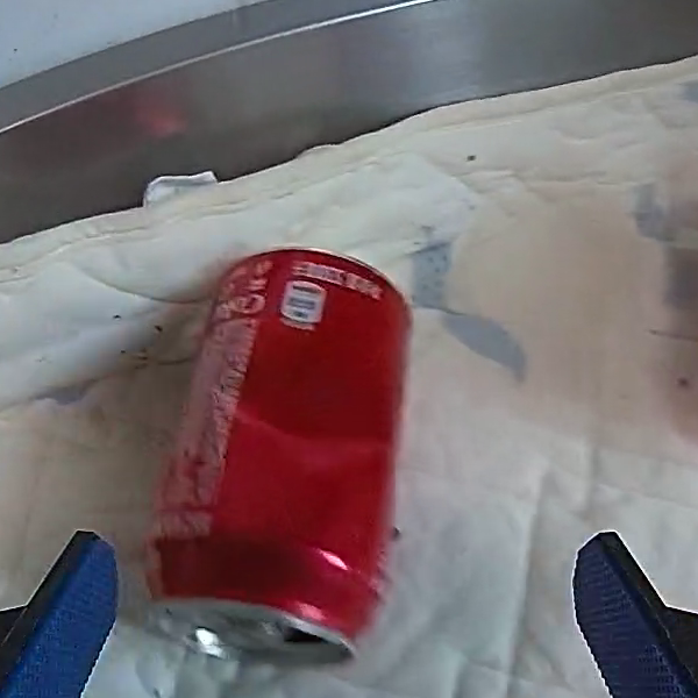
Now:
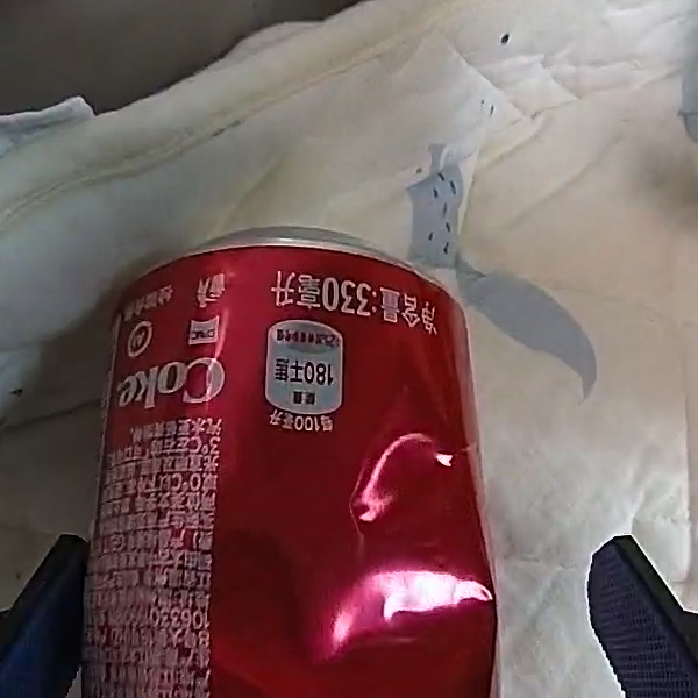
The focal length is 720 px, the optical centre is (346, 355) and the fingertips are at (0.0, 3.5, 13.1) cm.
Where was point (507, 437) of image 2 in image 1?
[457, 405]
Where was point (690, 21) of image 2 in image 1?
[651, 146]
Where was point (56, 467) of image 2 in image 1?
[168, 392]
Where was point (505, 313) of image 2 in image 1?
[467, 335]
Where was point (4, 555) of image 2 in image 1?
[129, 436]
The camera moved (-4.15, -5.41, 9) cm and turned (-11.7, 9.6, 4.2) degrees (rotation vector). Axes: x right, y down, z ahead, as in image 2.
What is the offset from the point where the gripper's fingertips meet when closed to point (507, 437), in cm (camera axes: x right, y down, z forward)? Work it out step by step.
Same point in image 1: (457, 405)
Lens distortion: small
Without the rotation = (457, 405) rotated by (11.7, -9.6, -4.2) degrees = (333, 254)
Shift in y = 254 - 437 = -183 px
Pixels from centre = 254 - 355 = -101 px
Depth = (focal length * move down - pixels from centre * move ahead) / shift = (720 * (-5.41) - (-101) * 9) / (-183) = (-3895.2 - (-909)) / (-183) = -2986.2 / (-183) = 16.3 cm
Right of the camera = (x - centre x) * depth / focal length = (507 - 346) * 16.3 / 720 = 3.6 cm
Down from the camera = (y - centre y) * depth / focal length = (437 - 355) * 16.3 / 720 = 1.9 cm
From the fingertips = (right, down, depth) - fingertips = (3.6, 1.9, 16.3) - (0.0, 3.5, 13.1) = (3.6, -1.6, 3.2) cm
Between the fingers? no
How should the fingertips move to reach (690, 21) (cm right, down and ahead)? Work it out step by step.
Same point in image 1: (651, 146)
Lens distortion: too large to triangulate
Depth: about 22.5 cm
Right of the camera: about 12.8 cm
Down from the camera: about -12.4 cm
From the fingertips = (right, down, depth) - fingertips = (12.8, -12.4, 22.5) - (0.0, 3.5, 13.1) = (12.8, -15.9, 9.4) cm
Between the fingers? no
